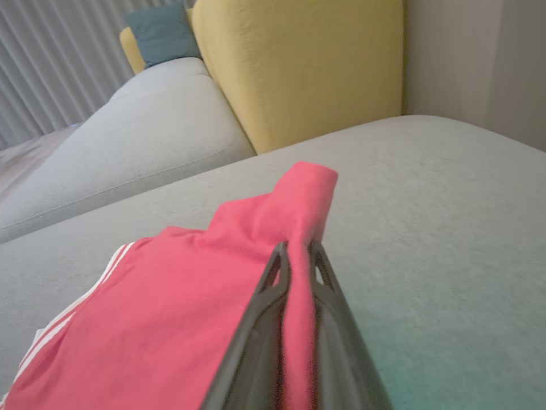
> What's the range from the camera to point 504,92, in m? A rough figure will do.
0.39 m
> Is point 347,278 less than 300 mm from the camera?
yes
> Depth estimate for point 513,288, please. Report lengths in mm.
154 mm
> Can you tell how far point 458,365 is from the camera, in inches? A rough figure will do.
5 in
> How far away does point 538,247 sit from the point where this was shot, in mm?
172 mm
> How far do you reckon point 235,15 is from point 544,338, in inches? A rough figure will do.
21 in
